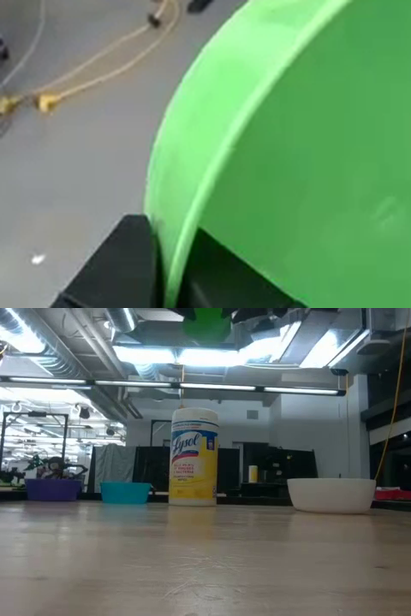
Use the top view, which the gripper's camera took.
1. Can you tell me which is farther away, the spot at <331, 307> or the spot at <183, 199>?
The spot at <331, 307>
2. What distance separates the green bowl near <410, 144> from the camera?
15.0 cm
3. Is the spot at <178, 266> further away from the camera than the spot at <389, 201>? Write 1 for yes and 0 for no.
0
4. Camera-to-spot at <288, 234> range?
14.4 cm
